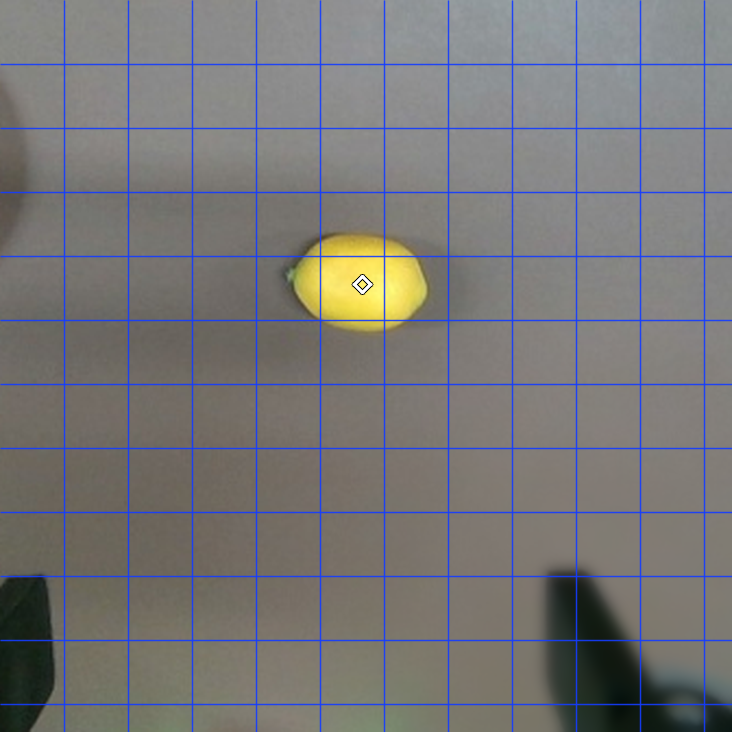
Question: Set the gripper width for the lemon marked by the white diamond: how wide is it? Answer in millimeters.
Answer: 63

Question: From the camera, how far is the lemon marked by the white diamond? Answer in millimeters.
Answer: 535

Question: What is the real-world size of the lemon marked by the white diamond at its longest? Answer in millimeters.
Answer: 91

